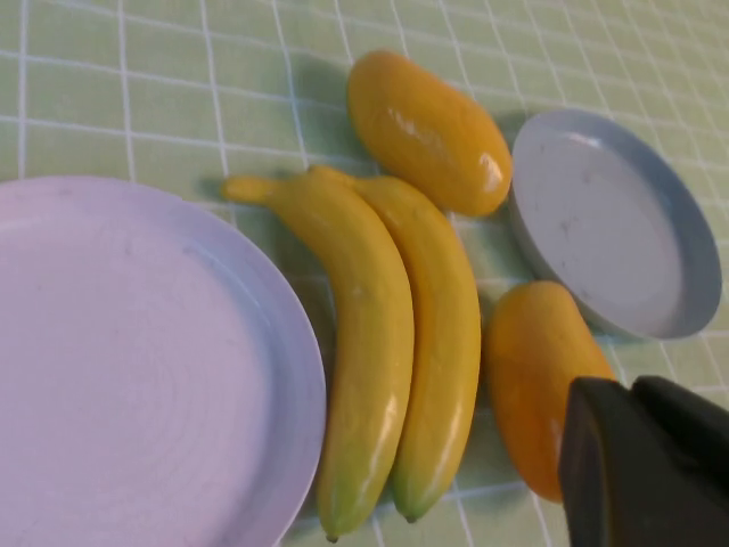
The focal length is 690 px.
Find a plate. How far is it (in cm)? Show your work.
Position in the image: (608, 222)
Edge pixels: (518, 135), (707, 324)
Span in the image = √((707 - 518)² + (324 - 135)²) = 267 px
True span ≈ 16.9 cm
Depth = focal length · true span / span in the image = 690 · 16.9 / 267 = 43.7 cm
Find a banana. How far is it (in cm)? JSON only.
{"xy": [322, 211], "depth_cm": 33.4}
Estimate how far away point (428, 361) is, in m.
0.314
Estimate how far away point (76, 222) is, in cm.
30.2
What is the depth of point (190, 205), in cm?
31.5
